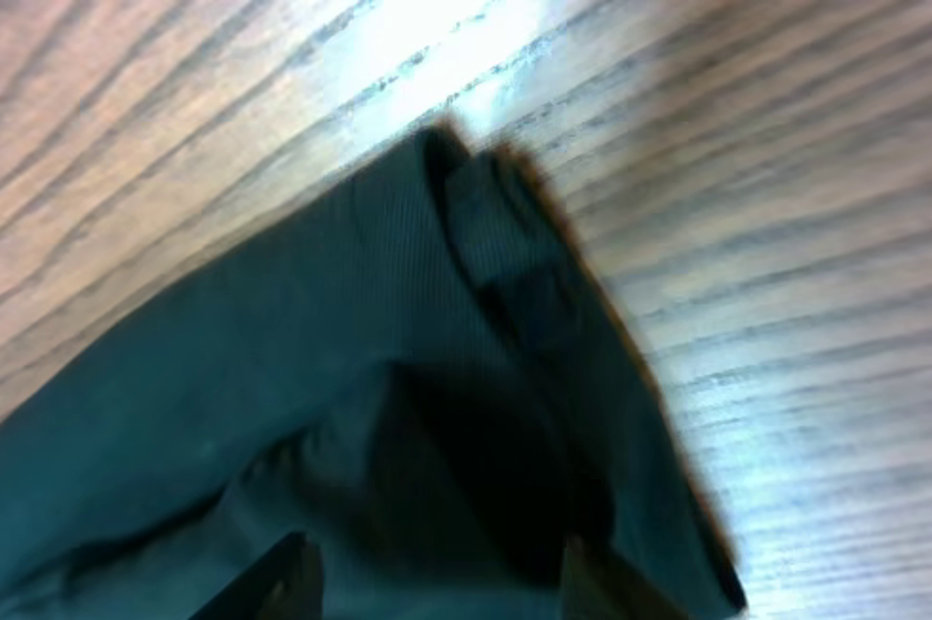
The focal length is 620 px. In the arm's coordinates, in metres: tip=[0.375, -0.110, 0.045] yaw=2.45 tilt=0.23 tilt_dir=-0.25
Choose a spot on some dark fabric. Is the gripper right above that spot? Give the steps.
Dark fabric: at (371, 390)
Spot straight below the gripper: (483, 396)
Error right in the image ≈ -0.025 m
Error up in the image ≈ -0.001 m
Image right, in the arm's axes = (cos(yaw), sin(yaw)) = (cos(2.45), sin(2.45)) = (-0.770, 0.638)
Image up, in the arm's axes = (-sin(yaw), cos(yaw)) = (-0.638, -0.770)
Move = error right * image right + error up * image up = -0.025 * (-0.770, 0.638) + (-0.001) * (-0.638, -0.770) = (0.020, -0.015) m
Goal = tip + move = (0.375, -0.110) + (0.020, -0.015) = (0.395, -0.125) m
Length of the move = sqrt(0.020^2 + (-0.015)^2) = 0.025 m
Lined up (within 0.02 m)? 0.025 >= 0.02, so no
